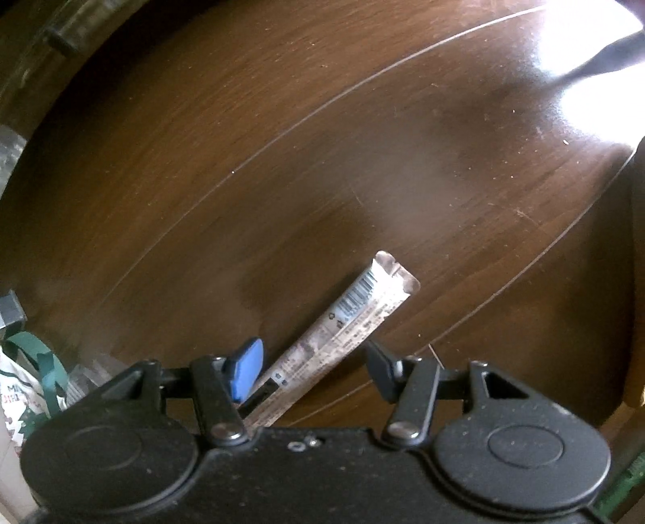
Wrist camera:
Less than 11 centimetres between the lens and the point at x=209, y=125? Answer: No.
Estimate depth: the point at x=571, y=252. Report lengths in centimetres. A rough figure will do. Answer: 15
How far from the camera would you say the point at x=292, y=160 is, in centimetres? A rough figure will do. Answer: 15
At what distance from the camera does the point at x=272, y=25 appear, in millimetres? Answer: 133
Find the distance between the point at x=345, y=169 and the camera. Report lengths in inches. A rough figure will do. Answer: 6
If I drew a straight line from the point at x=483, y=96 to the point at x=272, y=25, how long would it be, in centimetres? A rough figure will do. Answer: 13
